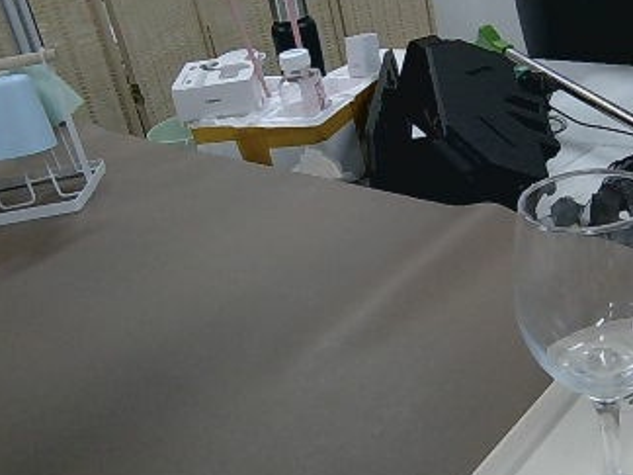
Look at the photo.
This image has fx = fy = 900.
What is the depth value of the spot at pixel (366, 20)? Round it. Reply in plain English.
I'd say 255 centimeters.

I want to know how far the spot at pixel (505, 112) is from the camera. Round it. Reply in plain English.
Close to 100 centimeters.

Can you tell me which is farther away, the spot at pixel (483, 241) or the spot at pixel (241, 73)? Reply in plain English.
The spot at pixel (241, 73) is farther.

Distance of the spot at pixel (223, 243) from the lens? Round it. Reply in plain English.
Depth: 91 centimeters.

What's the z-distance of the spot at pixel (553, 432) from the camera? Round it. Reply in plain English.
I'd say 55 centimeters.

Distance from camera to the spot at pixel (256, 198): does it exceed 50 centimeters? Return a boolean.
true

